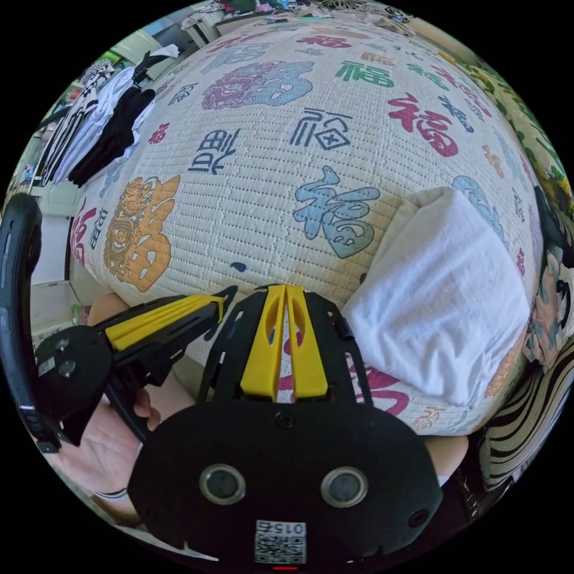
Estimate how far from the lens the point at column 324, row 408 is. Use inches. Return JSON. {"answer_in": 1.9}
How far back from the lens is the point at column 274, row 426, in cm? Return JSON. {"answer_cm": 4.3}
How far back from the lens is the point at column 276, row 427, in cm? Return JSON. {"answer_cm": 4.3}
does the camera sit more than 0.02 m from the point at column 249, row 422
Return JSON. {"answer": true}
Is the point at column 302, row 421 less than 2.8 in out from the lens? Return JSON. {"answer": true}
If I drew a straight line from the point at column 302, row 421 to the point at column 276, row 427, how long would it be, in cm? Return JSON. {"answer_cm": 0.9}
